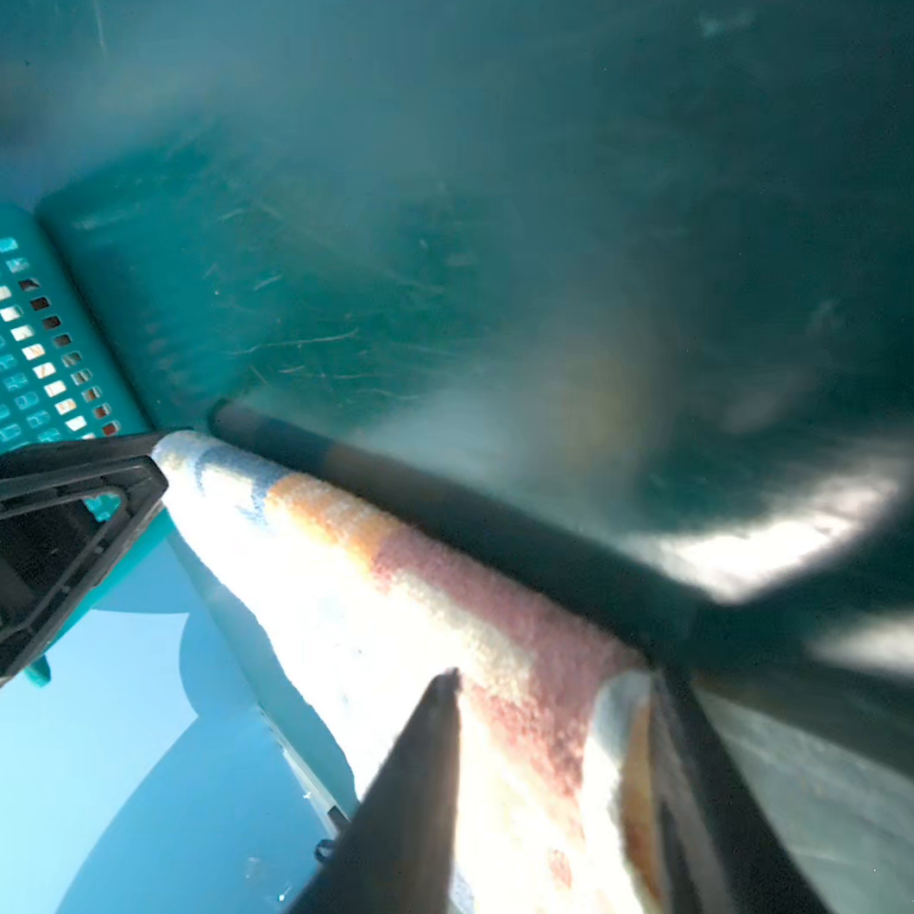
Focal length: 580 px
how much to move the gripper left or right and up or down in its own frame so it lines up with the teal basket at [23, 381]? 27.0 centimetres left and 5.1 centimetres down
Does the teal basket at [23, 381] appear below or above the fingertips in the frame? above
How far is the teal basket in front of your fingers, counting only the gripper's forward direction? 21.5 centimetres
